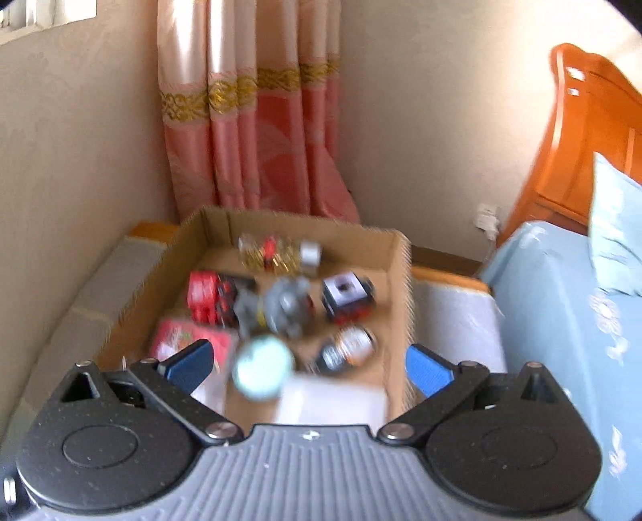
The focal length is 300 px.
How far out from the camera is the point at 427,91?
0.75m

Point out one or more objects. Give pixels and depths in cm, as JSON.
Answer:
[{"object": "cube", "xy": [347, 295], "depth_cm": 27.5}, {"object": "grey toy", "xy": [287, 307], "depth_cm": 26.0}, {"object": "box", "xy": [401, 281], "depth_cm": 29.2}, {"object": "red train", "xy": [211, 297], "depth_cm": 27.7}]

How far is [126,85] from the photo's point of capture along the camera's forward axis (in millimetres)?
316

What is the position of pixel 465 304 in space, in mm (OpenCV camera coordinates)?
(204, 40, 354)

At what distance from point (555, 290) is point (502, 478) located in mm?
781

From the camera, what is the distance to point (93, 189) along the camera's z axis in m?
0.33

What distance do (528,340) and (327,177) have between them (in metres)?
0.72

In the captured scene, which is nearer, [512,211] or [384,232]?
[384,232]

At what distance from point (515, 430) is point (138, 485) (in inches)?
2.89

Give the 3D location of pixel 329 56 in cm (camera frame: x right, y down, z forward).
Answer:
(4.8, -55.4, 61.0)

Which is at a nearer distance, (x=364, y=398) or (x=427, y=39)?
(x=364, y=398)

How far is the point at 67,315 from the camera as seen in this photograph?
0.30 m

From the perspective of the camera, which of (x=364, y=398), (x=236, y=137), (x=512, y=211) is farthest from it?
(x=512, y=211)

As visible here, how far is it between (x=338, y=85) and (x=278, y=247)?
0.64 m

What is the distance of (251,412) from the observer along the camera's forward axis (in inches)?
9.55

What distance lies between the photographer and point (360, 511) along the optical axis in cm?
3.4

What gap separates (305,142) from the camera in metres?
0.60

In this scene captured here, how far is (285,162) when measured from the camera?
630mm
